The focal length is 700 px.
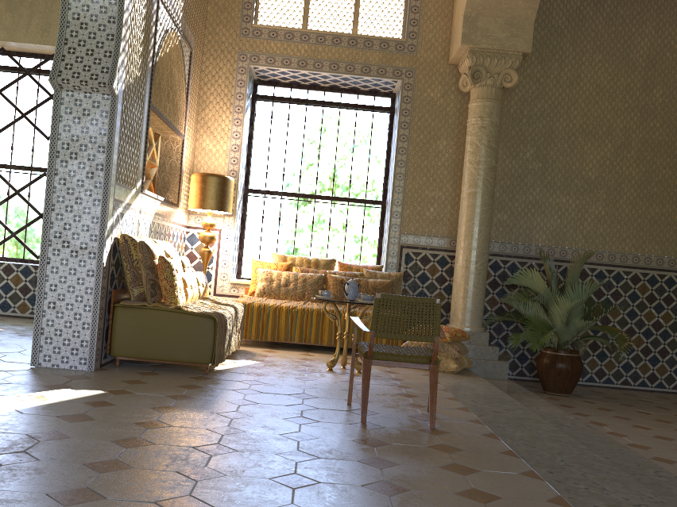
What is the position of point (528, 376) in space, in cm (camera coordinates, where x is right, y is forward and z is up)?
(353, 1301, -229)

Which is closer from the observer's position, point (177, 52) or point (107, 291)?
point (107, 291)

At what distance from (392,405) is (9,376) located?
397 centimetres

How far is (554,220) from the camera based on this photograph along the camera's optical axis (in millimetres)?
13083

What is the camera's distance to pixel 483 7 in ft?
39.0

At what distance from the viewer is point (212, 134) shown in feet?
42.4

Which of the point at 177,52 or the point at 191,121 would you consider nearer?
the point at 177,52

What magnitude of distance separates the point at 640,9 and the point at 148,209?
9.73 metres

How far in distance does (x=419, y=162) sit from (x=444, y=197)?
0.81 metres

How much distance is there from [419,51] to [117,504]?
10.9 meters

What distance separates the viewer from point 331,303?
9.55m

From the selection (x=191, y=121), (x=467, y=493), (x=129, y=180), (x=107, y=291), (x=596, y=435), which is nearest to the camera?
(x=467, y=493)

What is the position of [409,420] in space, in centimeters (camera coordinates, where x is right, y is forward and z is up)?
(68, 671, -161)

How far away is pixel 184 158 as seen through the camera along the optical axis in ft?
39.6

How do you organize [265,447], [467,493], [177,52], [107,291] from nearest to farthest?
[467,493] < [265,447] < [107,291] < [177,52]

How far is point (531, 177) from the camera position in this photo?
1309 centimetres

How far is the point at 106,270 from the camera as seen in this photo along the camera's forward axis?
8.08 meters

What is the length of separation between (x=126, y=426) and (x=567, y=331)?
7.60 metres

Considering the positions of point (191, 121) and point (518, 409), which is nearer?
point (518, 409)

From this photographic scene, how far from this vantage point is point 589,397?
38.6 feet

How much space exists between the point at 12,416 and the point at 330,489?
2.76m

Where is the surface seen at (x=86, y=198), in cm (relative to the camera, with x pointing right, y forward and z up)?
(-281, 786, 61)

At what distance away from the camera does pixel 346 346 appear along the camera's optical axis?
32.2ft
